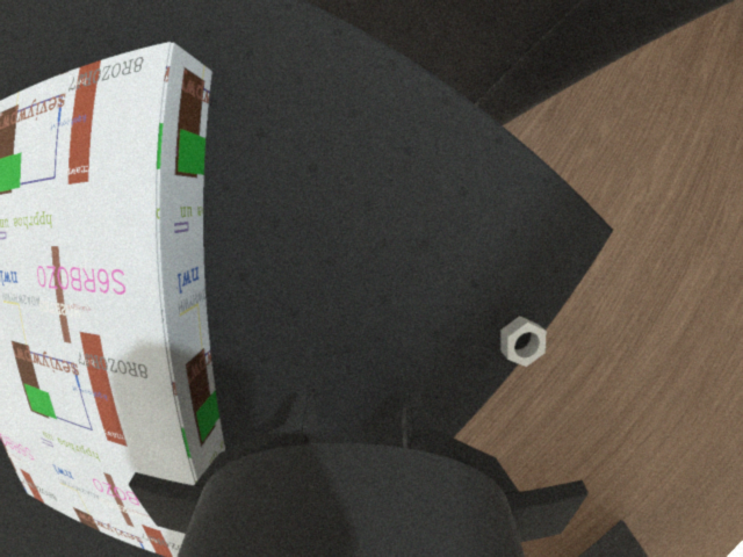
How far are the tips of the gripper jaws from the book in millimetres? Answer: 101
Is pixel (506,315) found on the right side of the jaws from the camera's view? Answer: yes
Along the approach direction, how far must the gripper still advance to reach pixel (506,315) in millimetres? Answer: 17
How far ahead, along the approach direction, is pixel (258,157) from the gripper fingers in millimetres? Answer: 29
